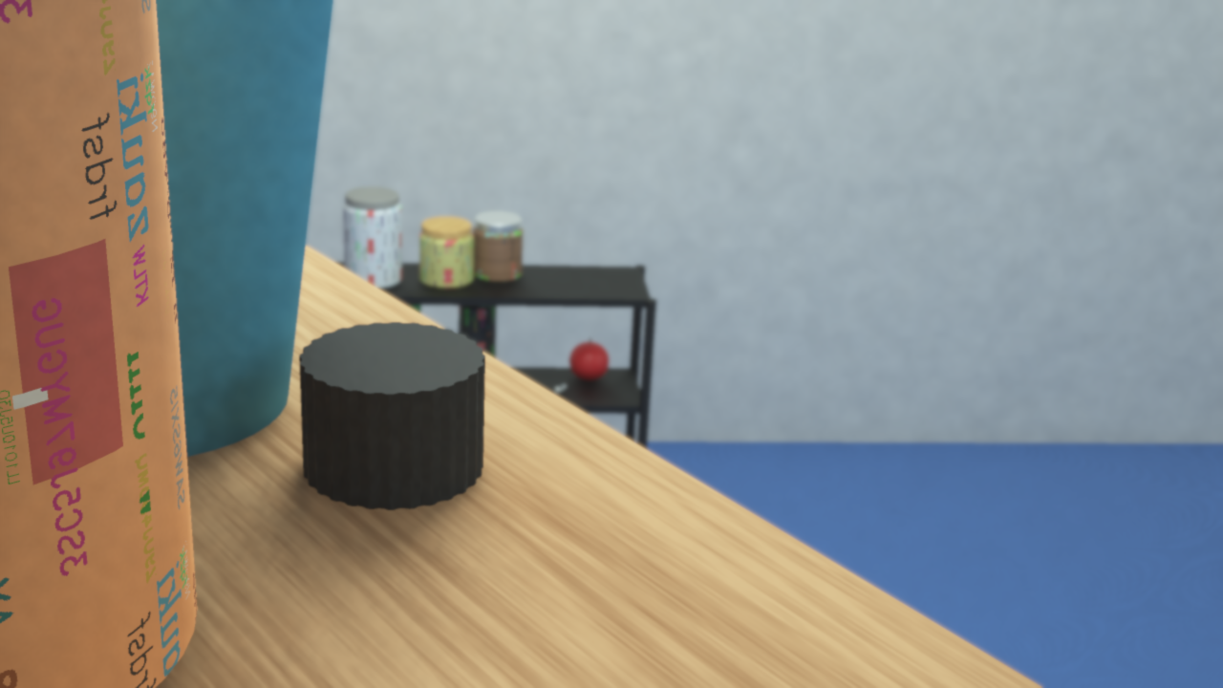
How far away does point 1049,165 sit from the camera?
3.35 m

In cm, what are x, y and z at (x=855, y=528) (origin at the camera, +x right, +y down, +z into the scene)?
(52.8, 40.0, 317.9)

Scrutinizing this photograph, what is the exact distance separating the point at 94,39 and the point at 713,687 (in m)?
0.14

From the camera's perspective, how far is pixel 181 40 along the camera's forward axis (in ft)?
0.86

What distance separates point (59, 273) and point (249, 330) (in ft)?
0.38

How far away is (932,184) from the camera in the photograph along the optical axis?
3.34 meters

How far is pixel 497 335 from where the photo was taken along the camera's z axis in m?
3.38

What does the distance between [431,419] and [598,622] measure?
55 mm

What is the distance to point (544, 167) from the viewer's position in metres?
3.24

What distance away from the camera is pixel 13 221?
18.0 cm

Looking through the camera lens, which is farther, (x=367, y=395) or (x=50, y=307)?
(x=367, y=395)

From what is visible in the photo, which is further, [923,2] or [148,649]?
[923,2]

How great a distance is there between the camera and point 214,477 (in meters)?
0.30

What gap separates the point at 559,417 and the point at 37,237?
0.534 ft

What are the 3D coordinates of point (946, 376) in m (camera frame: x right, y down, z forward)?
(0.805, 0.079, 3.530)

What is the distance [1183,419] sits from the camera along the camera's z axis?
3637mm

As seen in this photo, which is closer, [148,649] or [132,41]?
[132,41]
